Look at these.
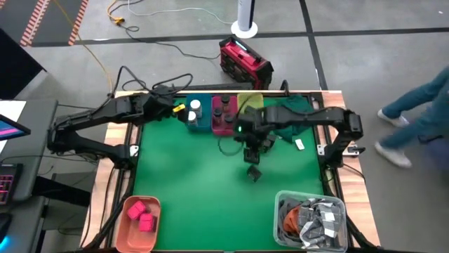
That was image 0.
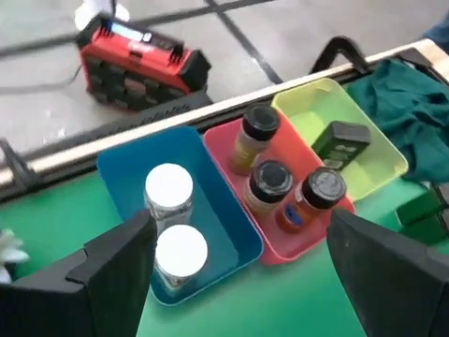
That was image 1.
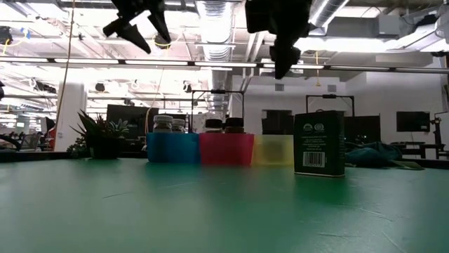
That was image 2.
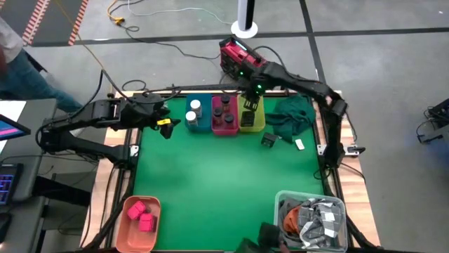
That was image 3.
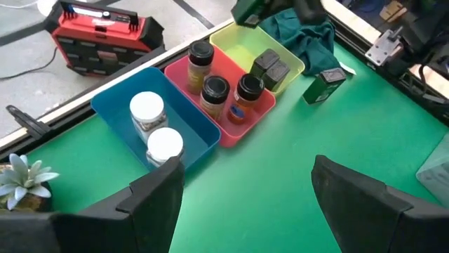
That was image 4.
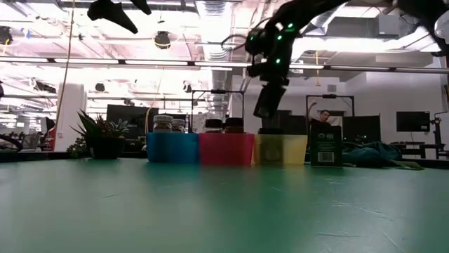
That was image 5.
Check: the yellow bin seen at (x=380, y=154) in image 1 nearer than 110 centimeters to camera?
yes
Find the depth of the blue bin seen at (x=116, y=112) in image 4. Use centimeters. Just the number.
42.0
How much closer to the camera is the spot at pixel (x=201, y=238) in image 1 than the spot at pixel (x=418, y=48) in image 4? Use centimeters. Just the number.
25.6
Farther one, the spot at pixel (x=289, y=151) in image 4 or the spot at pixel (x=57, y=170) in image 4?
spot at pixel (x=289, y=151) in image 4
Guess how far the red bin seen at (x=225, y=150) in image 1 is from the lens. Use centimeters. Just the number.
43.5
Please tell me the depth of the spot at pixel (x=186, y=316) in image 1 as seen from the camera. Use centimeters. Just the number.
34.2
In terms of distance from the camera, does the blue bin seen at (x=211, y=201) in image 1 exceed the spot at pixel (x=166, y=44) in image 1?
no
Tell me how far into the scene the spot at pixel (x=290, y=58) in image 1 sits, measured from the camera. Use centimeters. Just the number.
205.3
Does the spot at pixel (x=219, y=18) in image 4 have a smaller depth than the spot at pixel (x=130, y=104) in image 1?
no
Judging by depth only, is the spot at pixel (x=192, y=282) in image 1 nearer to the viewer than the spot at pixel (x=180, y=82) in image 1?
yes
